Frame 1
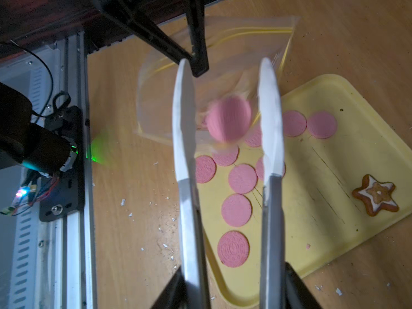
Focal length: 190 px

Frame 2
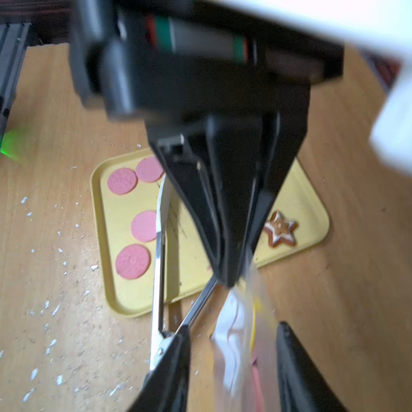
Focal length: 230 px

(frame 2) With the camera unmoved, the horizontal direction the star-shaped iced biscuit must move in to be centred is left.
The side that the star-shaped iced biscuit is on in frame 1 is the right.
